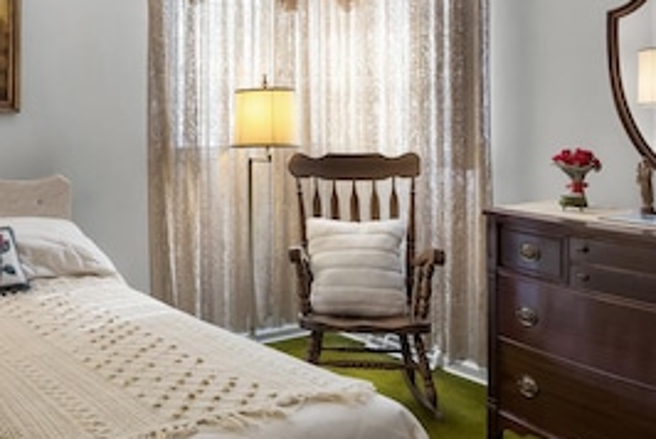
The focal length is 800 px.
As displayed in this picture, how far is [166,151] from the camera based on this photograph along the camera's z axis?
411 centimetres

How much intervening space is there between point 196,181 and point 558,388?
2.00 m

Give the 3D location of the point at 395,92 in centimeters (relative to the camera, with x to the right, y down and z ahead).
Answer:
(35, -70, 441)

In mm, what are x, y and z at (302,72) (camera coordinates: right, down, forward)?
(-160, -870, 4693)

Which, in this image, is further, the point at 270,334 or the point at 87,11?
the point at 270,334

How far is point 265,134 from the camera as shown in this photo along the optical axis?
411 cm

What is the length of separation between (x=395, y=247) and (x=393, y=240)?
4 cm

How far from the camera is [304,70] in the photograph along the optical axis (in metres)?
4.69

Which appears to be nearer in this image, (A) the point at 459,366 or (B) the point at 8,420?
(B) the point at 8,420

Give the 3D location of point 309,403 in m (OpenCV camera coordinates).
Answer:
(-0.06, 0.44, 2.03)

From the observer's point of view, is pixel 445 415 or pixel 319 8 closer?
pixel 445 415

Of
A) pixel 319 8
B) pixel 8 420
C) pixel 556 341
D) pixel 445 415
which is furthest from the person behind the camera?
pixel 319 8

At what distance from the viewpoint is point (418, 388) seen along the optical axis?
409cm

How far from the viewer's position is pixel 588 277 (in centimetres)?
317

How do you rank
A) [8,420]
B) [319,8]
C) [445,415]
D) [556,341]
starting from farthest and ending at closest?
1. [319,8]
2. [445,415]
3. [556,341]
4. [8,420]

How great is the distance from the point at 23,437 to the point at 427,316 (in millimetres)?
2442

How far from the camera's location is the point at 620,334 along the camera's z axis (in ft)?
10.2

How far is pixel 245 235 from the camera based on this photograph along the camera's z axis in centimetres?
456

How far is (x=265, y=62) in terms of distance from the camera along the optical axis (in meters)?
4.52

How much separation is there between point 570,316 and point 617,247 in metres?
0.32

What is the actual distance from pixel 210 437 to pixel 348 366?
2108mm

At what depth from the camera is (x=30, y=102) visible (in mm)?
3690

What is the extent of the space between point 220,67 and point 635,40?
6.60 ft
